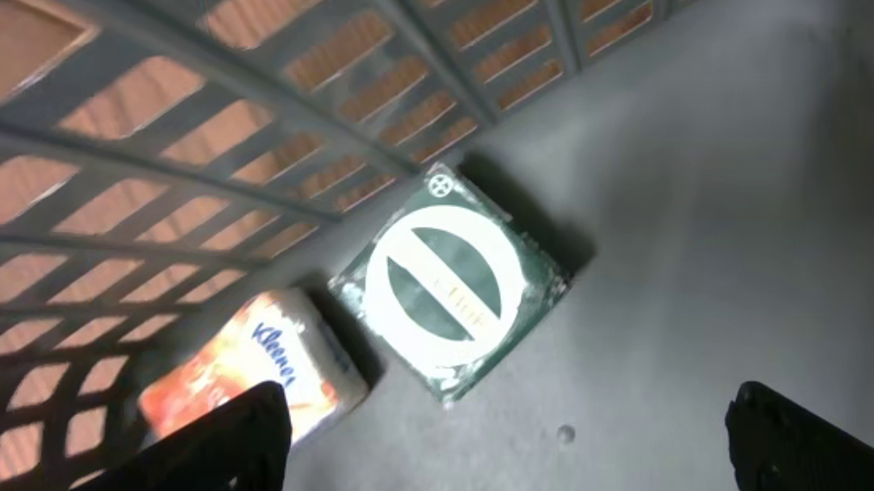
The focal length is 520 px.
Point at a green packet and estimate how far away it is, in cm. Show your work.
Position in the image: (453, 285)
Endpoints: (388, 224), (512, 345)
Apparent size = √((512 - 388)² + (345 - 224)²) = 173 px
Real size ≈ 6.1 cm
Distance = focal length × real size / apparent size = 520 × 6.1 / 173 = 18.3 cm
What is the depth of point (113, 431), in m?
0.217
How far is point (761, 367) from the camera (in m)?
0.182
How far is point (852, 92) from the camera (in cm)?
18.0
